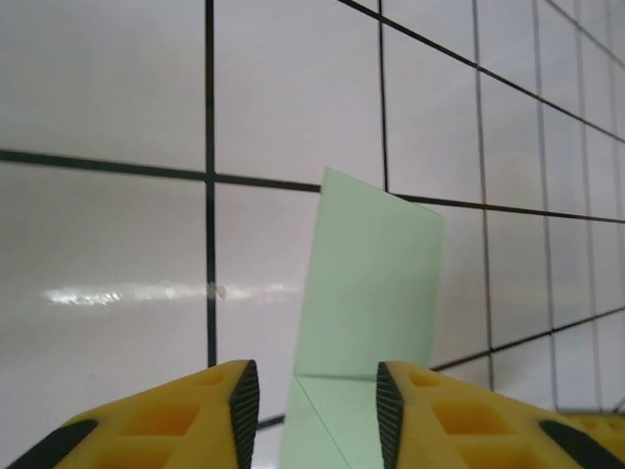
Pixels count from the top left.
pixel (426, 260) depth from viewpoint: 22.9 centimetres
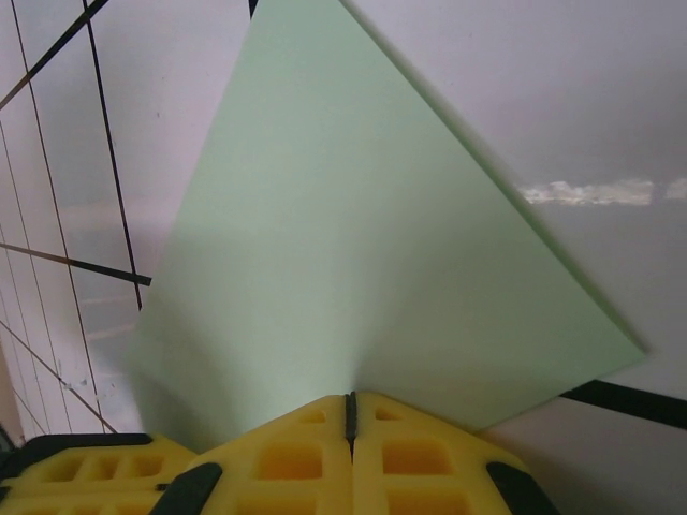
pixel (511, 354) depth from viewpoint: 6.8 centimetres
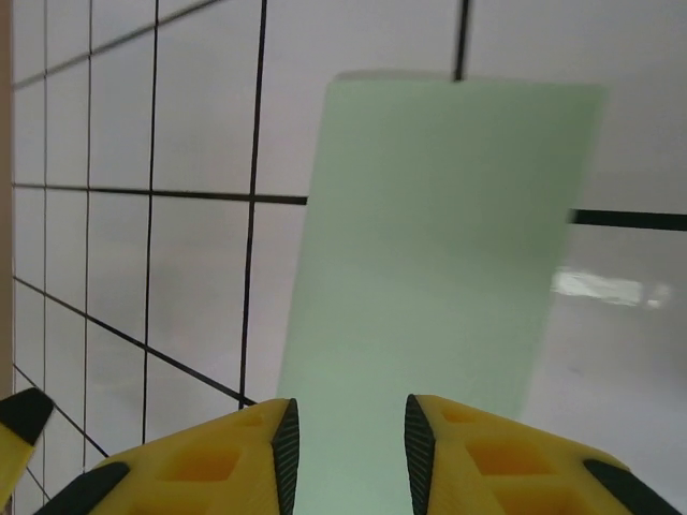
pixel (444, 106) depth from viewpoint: 13.9 centimetres
